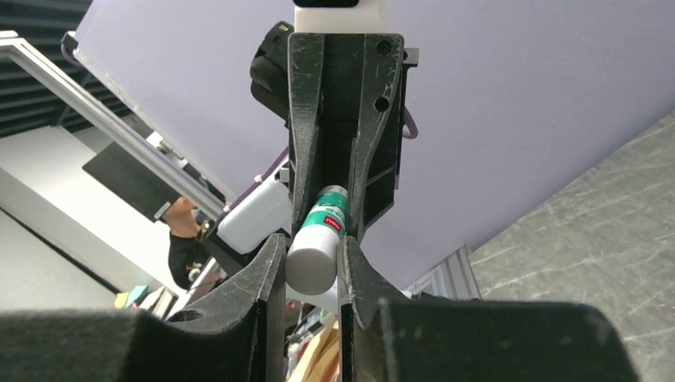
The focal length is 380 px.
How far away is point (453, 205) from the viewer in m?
0.770

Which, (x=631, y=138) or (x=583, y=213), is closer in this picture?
(x=583, y=213)

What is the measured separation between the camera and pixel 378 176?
23.2 centimetres

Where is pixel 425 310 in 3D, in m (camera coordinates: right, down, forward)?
(0.008, 0.011, 0.034)

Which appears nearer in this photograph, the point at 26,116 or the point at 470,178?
the point at 470,178

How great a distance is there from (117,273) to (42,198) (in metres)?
0.876

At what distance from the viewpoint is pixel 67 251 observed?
3306 mm

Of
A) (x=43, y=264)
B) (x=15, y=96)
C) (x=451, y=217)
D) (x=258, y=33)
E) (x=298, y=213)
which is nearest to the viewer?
(x=298, y=213)

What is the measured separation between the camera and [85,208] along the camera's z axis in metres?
3.302

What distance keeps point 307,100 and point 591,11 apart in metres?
0.625

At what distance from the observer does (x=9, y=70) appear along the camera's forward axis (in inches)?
132.52

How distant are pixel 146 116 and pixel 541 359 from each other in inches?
35.83

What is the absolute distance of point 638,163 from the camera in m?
0.607

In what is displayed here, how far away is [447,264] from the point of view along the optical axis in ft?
2.652

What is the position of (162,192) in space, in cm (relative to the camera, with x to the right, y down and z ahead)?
(-43.5, 0.5, 94.4)

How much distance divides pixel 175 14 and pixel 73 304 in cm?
319.9

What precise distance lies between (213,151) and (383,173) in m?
0.662

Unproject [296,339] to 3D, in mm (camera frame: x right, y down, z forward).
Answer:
(-116, 420, 1077)

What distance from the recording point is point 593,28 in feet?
2.030

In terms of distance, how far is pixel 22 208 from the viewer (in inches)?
126.72

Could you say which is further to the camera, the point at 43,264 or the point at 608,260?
the point at 43,264

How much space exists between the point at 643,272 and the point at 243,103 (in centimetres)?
69.9

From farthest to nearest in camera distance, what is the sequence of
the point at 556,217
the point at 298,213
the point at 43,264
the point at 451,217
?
1. the point at 43,264
2. the point at 451,217
3. the point at 556,217
4. the point at 298,213
